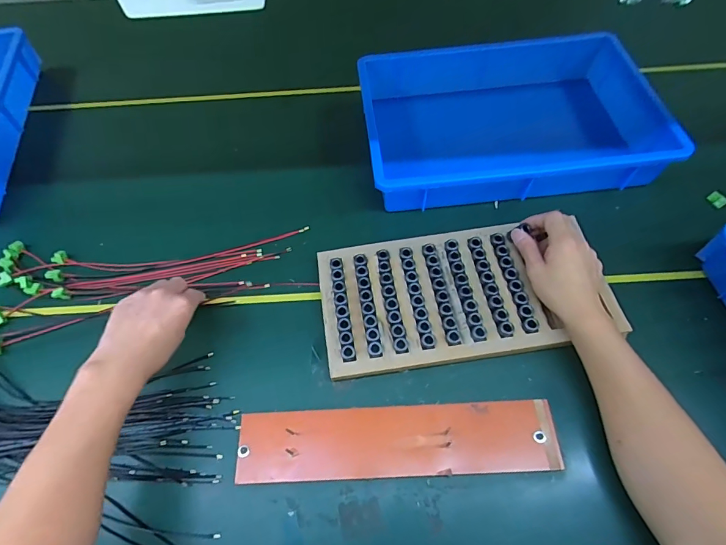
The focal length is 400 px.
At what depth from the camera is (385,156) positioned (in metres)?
0.642

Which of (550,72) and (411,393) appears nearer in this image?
(411,393)

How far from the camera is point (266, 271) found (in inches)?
22.01

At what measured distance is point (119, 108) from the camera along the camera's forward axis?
74.9cm

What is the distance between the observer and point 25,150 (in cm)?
69.0

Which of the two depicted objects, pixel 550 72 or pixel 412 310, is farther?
pixel 550 72

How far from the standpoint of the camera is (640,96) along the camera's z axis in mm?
566

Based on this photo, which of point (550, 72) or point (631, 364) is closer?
point (631, 364)

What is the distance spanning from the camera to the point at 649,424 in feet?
1.277

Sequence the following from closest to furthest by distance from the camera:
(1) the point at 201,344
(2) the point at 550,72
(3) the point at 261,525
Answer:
(3) the point at 261,525
(1) the point at 201,344
(2) the point at 550,72

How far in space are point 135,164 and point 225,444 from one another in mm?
509

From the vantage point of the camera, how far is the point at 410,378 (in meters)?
0.477

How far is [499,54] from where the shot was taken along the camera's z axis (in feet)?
2.009

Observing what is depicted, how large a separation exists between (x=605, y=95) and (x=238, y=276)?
62.4 centimetres

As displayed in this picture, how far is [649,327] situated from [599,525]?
277 millimetres

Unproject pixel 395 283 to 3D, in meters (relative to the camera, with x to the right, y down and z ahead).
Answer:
(0.041, 0.014, 0.512)

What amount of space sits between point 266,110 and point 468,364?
585mm

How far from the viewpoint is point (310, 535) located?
406 millimetres

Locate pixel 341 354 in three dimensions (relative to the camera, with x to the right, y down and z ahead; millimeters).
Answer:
(-25, 96, 471)

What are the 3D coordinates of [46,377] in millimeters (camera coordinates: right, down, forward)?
(-389, 129, 494)

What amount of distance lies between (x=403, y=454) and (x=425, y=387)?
7.9cm

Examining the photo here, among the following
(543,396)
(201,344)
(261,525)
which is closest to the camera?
(261,525)

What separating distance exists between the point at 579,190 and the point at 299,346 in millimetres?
443
